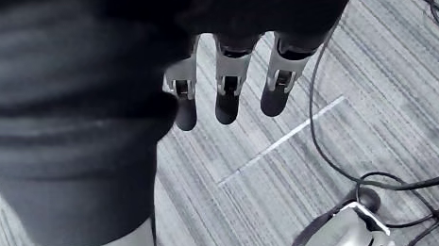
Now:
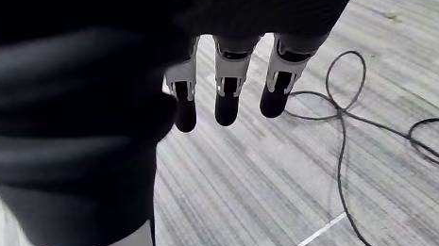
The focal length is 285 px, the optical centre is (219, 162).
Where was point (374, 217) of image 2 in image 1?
[370, 101]
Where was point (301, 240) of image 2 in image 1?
[291, 129]
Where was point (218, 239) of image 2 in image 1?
[206, 130]
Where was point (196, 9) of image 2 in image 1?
on the gripper
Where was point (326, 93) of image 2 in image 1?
out of view
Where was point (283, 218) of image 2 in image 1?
hidden
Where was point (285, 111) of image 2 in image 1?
out of view
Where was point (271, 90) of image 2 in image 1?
on the gripper
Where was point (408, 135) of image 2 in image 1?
out of view
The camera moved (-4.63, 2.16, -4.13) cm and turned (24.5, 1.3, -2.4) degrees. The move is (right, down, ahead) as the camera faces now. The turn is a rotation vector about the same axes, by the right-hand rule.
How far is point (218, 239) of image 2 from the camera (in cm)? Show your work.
In image 1: (206, 130)
Lens distortion: small
Without the rotation = (206, 130) rotated by (-24.5, -1.3, 2.4) degrees = (197, 254)
Disparity in x = 197 − 218 = -21 px
Pixels from centre = 197 − 219 = -22 px
Depth = (focal length × move right − pixels from centre × move ahead) / disparity = (285 × (-4.63) − (-22) × (-4.13)) / (-21) = (-1319.55 − 90.86) / (-21) = -1410.41 / (-21) = 67.2 cm
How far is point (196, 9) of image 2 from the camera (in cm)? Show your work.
In image 1: it moves with the camera, so can't triangulate
Depth ≈ 5.7 cm
